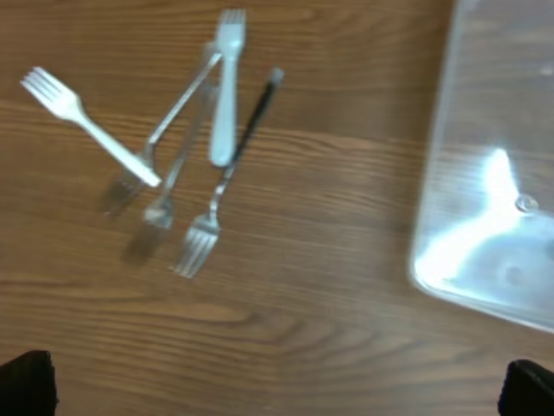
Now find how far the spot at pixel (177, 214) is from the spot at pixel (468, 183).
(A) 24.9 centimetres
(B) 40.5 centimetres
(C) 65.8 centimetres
A
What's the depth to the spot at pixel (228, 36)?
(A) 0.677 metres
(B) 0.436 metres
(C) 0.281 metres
B
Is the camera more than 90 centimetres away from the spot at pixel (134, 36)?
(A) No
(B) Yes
A
